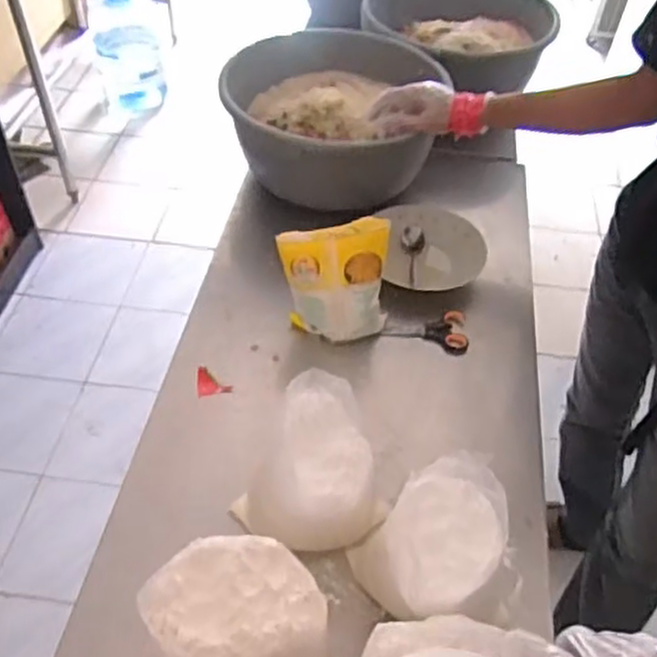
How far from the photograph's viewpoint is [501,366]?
38.78 inches

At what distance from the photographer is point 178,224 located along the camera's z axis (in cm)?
255.4

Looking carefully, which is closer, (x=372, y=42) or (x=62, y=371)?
(x=372, y=42)

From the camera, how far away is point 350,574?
2.512 feet

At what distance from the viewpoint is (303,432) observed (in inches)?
28.38

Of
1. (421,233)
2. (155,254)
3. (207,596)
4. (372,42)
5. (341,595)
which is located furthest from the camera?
(155,254)

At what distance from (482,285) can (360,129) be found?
0.32 meters

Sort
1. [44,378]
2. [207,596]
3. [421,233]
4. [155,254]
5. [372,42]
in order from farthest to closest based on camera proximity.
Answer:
1. [155,254]
2. [44,378]
3. [372,42]
4. [421,233]
5. [207,596]

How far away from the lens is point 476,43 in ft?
4.52

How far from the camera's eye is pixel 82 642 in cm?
70.3

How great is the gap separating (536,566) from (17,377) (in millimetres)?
1709

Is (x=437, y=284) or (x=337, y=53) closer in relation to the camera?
(x=437, y=284)

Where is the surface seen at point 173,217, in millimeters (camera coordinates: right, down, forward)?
(-559, -399, 2620)

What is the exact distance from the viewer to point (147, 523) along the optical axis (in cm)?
80.7

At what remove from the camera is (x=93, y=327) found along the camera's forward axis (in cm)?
214.8

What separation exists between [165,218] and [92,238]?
310 millimetres

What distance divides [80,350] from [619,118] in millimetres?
1617

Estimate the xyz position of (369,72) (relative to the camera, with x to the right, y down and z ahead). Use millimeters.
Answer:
(73, -458, 1306)

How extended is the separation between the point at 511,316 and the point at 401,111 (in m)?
0.35

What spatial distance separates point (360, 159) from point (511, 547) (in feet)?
2.08

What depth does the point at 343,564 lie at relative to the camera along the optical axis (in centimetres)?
77.3

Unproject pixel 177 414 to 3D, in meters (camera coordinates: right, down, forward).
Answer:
(-0.191, 0.109, 0.905)

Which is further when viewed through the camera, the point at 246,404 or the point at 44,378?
the point at 44,378
